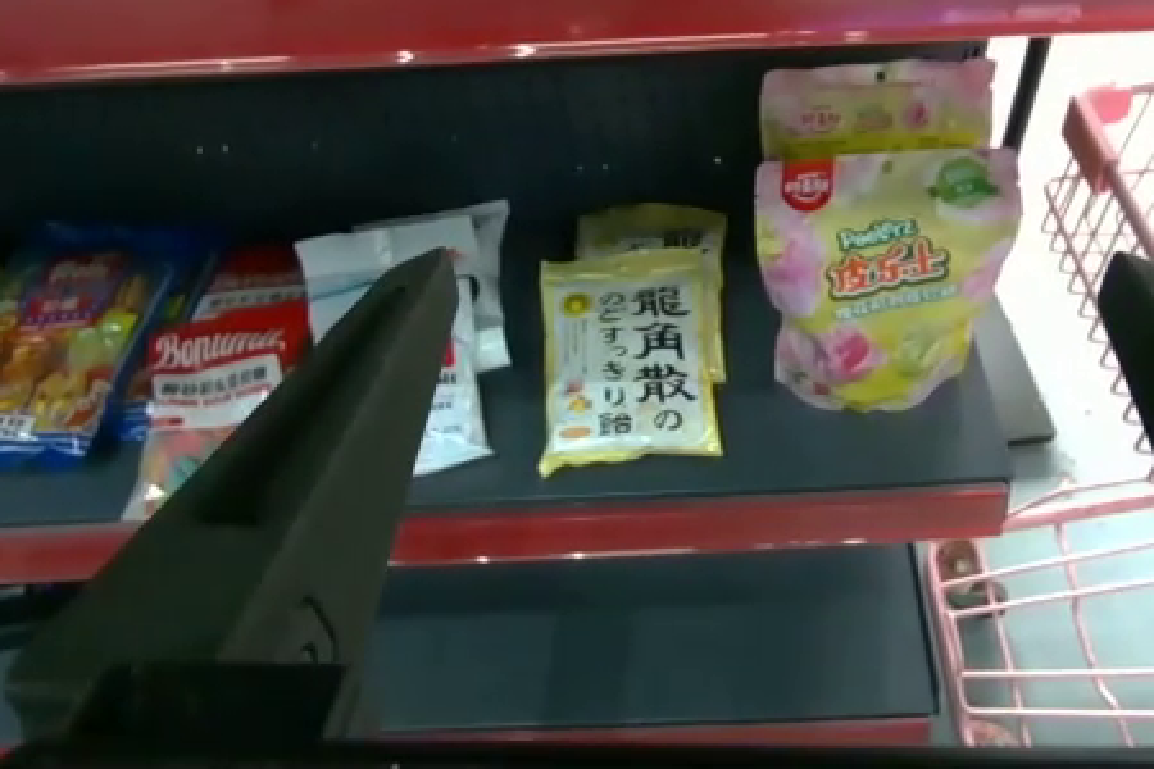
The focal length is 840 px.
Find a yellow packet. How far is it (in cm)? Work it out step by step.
Pixel: (624, 303)
Edges: (545, 368), (701, 353)
Apparent size = sqrt((701 - 545)^2 + (368 - 353)^2) = 157 px
True size ≈ 12.1 cm
Depth = focal length * true size / apparent size = 840 * 12.1 / 157 = 64.7 cm
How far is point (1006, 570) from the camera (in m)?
1.106
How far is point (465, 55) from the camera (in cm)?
28.4
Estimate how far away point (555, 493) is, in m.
0.604
